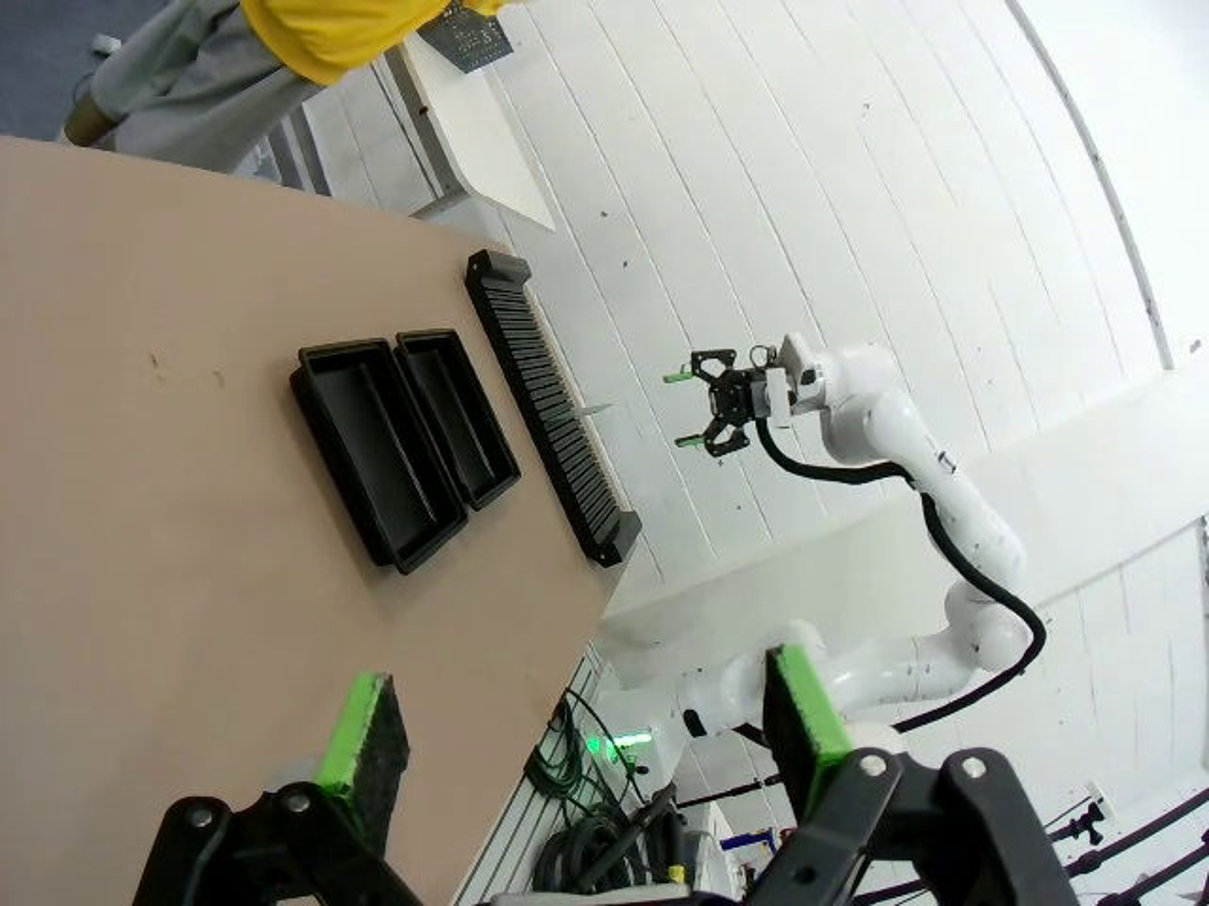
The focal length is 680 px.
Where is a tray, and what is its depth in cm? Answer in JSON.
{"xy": [380, 452], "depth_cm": 57.3}
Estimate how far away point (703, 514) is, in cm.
215.8
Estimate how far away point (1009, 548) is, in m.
0.885
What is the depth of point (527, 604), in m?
0.728
